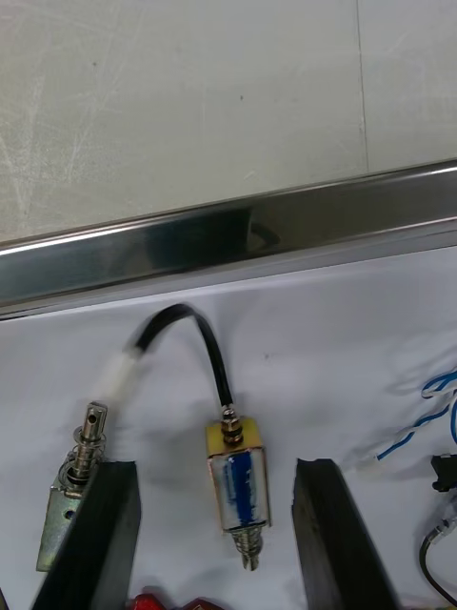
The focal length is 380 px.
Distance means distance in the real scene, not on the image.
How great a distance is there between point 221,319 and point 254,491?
1.95 inches

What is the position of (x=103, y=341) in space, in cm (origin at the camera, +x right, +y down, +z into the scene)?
(-3.3, 1.3, 10.7)

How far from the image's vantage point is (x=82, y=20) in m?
0.090

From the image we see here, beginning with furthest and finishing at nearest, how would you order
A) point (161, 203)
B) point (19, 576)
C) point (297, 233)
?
point (19, 576), point (161, 203), point (297, 233)

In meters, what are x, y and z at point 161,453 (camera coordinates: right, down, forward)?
(-0.018, 0.049, 0.117)

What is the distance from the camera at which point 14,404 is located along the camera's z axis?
0.357 feet

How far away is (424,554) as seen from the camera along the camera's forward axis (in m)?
0.135

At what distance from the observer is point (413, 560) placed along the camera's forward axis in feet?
0.447

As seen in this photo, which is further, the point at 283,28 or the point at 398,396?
the point at 398,396

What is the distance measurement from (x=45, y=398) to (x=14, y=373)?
0.011 m

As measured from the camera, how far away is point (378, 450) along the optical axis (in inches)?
4.88

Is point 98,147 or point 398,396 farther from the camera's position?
point 398,396

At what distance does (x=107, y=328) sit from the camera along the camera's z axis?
10.6cm

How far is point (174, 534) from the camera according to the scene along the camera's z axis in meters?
0.125

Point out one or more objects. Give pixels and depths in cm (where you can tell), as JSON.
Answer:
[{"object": "short black cable", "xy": [176, 311]}, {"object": "metal tray", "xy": [229, 250], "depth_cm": 7.9}]

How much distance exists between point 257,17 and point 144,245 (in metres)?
0.066

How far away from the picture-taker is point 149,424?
0.375 feet

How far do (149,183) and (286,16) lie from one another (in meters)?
0.055
